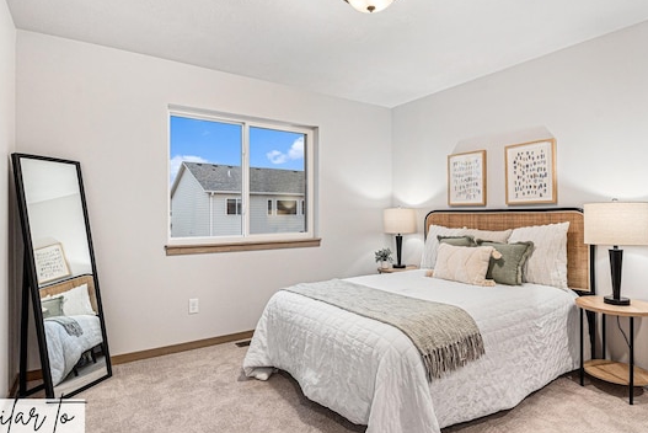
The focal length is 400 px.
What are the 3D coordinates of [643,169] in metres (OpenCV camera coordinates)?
(2.19, -0.32, 2.70)

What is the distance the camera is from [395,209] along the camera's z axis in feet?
14.5

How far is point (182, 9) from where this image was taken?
2548 mm

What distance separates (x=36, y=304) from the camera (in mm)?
2495

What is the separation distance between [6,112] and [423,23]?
276cm

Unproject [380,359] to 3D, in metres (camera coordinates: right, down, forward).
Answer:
(0.27, 0.68, 1.87)

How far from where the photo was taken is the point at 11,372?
2.60 meters

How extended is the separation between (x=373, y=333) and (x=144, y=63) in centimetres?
281

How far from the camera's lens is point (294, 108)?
409 centimetres

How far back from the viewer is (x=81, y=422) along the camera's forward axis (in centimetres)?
227

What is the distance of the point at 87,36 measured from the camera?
292 cm

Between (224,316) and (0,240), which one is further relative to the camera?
(224,316)

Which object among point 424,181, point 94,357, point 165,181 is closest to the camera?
point 94,357

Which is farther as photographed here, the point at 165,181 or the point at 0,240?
the point at 165,181

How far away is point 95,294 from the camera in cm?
288

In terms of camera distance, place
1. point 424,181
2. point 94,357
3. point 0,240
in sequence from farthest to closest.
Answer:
point 424,181
point 94,357
point 0,240

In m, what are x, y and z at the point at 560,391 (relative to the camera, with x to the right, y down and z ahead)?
(1.54, 1.14, 2.57)

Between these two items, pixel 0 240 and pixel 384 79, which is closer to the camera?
pixel 0 240

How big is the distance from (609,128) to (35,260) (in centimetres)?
404

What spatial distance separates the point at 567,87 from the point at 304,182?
100 inches

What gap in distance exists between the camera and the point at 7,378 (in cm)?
248

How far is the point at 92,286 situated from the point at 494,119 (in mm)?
3617

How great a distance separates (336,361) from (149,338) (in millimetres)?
1890
